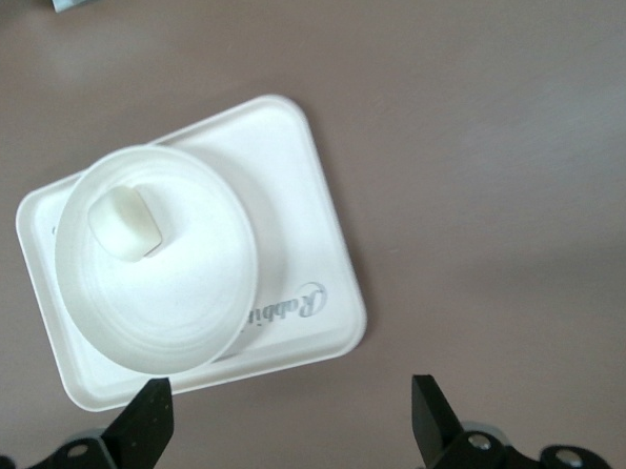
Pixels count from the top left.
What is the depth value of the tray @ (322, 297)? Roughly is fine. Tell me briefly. Around 13 inches.
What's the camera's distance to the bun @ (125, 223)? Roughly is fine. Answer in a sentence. It's about 13 inches away.
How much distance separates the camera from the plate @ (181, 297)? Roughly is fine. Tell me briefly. 14 inches from the camera.
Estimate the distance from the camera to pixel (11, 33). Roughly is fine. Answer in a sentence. The camera is 15 inches from pixel (11, 33).
